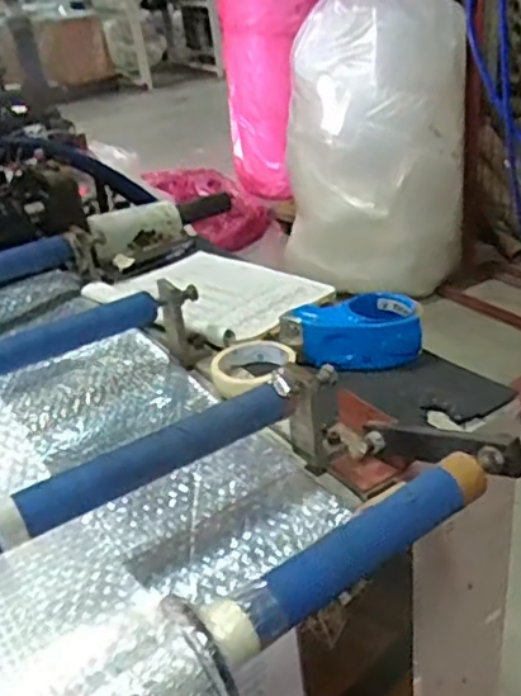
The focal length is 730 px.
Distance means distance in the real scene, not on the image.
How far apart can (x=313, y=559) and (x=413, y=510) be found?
0.079 meters

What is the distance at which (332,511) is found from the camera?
2.036ft

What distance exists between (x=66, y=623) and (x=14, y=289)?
631mm

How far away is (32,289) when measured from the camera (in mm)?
1090

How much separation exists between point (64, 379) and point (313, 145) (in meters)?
1.719

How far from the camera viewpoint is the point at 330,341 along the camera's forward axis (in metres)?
0.821

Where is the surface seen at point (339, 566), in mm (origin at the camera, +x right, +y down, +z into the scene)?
(50, 140, 457)

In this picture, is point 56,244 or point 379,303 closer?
point 379,303

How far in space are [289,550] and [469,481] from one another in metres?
0.175

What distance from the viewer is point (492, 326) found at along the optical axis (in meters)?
2.334

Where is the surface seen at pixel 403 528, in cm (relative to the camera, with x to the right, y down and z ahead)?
(9.6, 12.1, 47.6)

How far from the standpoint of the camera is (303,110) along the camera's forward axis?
96.14 inches

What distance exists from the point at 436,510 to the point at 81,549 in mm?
295

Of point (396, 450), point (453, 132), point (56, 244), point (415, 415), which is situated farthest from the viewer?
point (453, 132)

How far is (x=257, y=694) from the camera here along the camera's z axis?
0.617 meters

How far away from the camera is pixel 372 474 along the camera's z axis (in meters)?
0.659

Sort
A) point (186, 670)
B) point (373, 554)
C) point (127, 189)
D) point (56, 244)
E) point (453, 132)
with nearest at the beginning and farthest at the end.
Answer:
point (186, 670)
point (373, 554)
point (56, 244)
point (127, 189)
point (453, 132)

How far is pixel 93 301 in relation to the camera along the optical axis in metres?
1.041

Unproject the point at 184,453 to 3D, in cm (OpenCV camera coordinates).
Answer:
(-6.1, 8.6, 59.7)

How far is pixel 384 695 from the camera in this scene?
2.509ft

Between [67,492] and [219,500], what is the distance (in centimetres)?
14.5

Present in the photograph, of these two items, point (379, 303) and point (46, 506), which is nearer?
point (46, 506)

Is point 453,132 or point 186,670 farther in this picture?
point 453,132
